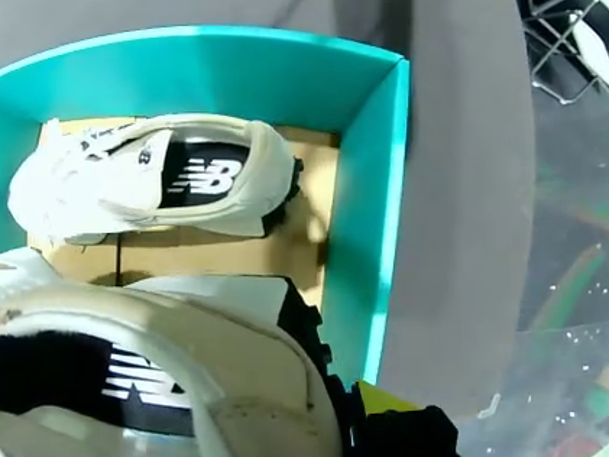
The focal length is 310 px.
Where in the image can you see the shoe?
(138, 402)

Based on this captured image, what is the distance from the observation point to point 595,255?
1220mm

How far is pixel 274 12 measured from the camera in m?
0.291

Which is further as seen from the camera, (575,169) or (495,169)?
(575,169)

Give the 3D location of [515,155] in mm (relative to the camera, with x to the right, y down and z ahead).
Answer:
(277, -110, 334)

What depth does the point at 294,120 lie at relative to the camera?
0.893 feet

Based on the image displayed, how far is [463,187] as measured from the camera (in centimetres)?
32.2

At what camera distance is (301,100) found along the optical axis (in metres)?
0.233

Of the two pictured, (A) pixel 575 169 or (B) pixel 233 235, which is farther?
(A) pixel 575 169

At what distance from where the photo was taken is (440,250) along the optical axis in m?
0.319

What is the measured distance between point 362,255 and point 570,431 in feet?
8.471

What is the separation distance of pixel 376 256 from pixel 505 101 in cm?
34.4

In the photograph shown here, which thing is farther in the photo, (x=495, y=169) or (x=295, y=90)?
(x=495, y=169)

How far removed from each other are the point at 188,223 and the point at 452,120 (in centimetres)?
30.5

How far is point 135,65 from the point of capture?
0.573 ft

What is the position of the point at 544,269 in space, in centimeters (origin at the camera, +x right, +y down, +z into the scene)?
(115.9, 16.3, 114.6)

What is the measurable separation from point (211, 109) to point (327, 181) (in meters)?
0.131

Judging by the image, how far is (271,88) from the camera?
21.7 centimetres
